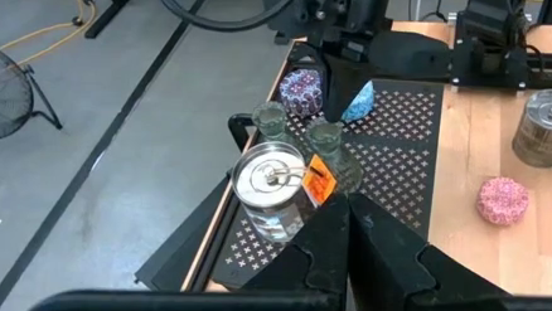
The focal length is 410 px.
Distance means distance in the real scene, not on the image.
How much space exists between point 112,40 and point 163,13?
375 mm

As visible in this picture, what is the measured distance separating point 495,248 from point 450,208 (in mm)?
80

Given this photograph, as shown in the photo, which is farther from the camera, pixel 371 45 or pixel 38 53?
pixel 38 53

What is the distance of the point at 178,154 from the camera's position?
75.44 inches

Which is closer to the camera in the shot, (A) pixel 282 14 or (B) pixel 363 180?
(A) pixel 282 14

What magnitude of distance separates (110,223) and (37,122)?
92.9 cm

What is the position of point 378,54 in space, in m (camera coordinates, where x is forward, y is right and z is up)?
(0.301, 0.078, 0.076)

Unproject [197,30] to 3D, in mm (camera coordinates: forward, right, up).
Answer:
(2525, -481, 770)

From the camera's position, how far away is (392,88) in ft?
1.828

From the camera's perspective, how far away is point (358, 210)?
0.093 meters

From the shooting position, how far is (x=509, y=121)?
2.091 feet

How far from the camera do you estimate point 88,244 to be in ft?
5.618

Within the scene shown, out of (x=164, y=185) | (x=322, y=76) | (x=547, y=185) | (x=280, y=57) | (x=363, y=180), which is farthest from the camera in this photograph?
(x=280, y=57)

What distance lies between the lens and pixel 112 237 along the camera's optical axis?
5.614 feet

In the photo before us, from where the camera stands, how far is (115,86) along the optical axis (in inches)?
92.56

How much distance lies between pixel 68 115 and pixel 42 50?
0.793 metres

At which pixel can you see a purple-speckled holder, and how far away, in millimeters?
(303,92), 535 millimeters

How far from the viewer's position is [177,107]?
2123mm
